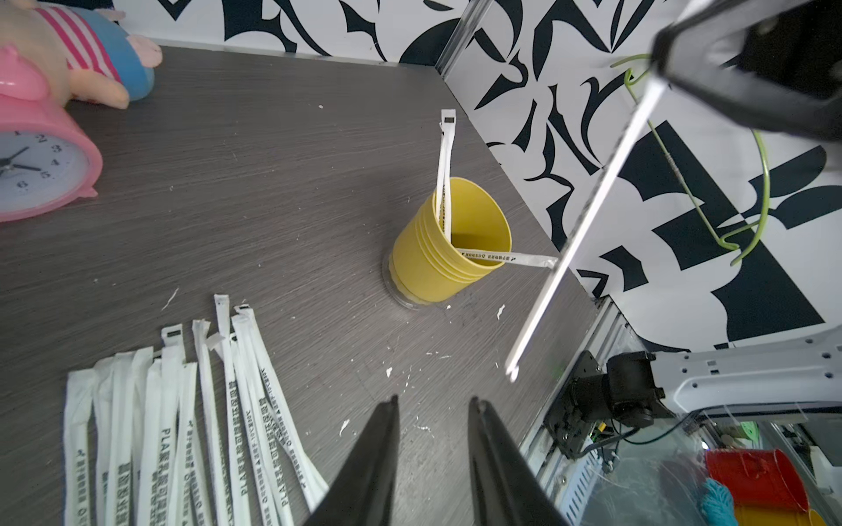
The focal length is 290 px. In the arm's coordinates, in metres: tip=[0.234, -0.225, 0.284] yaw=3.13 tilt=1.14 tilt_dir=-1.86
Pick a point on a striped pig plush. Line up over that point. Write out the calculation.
Striped pig plush: at (86, 49)
Spot straight below the gripper: (292, 448)
Error right in the picture ≈ -0.269 m
Error up in the picture ≈ 0.295 m
Picture right, in the arm's axes = (cos(yaw), sin(yaw)) = (cos(3.13), sin(3.13)) = (-1.000, 0.012)
Picture up, in the arm's axes = (-sin(yaw), cos(yaw)) = (-0.012, -1.000)
Move = error right × picture right + error up × picture up = -0.269 × (-1.000, 0.012) + 0.295 × (-0.012, -1.000) = (0.265, -0.298) m
Goal = tip + move = (0.234, -0.225) + (0.265, -0.298) = (0.499, -0.523) m
Length of the move = √(0.265² + (-0.298)²) = 0.399 m
Already lined up (within 0.02 m)? 0.399 ≥ 0.02, so no
